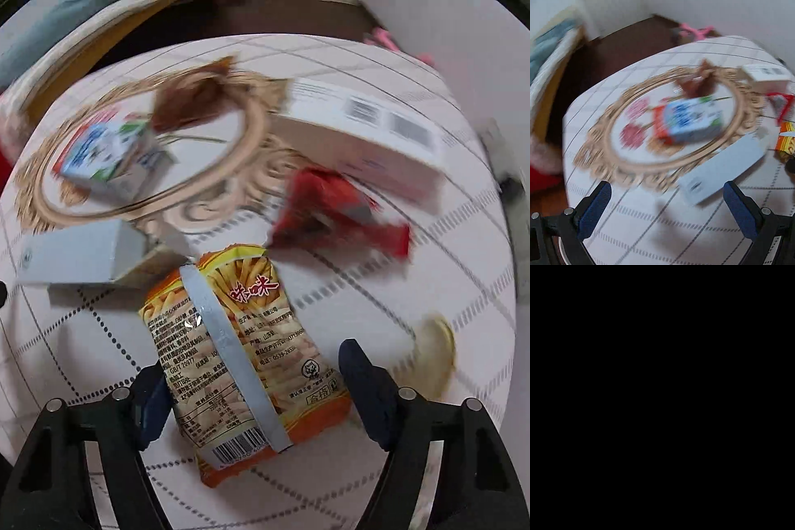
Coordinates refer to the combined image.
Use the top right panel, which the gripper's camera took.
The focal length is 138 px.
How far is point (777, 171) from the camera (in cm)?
14.7
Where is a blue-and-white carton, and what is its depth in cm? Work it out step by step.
Pixel: (693, 122)
Endpoints: (653, 124), (721, 116)
Size in pixels = √((721 − 653)² + (124 − 116)²) = 68 px
Real size ≈ 9.0 cm
Depth = focal length × real size / size in pixels = 138 × 9.0 / 68 = 18.3 cm
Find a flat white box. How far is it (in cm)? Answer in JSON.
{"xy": [722, 169], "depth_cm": 14.2}
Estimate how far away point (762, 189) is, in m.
0.144
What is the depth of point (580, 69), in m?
1.248
